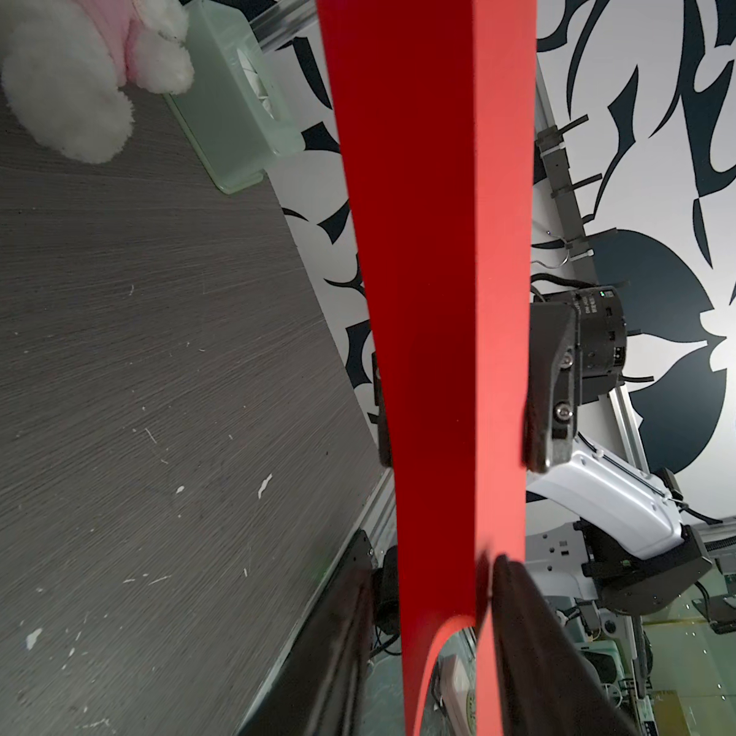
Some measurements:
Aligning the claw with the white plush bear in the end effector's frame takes 27 cm left and 14 cm up.
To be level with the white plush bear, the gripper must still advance 30 cm.
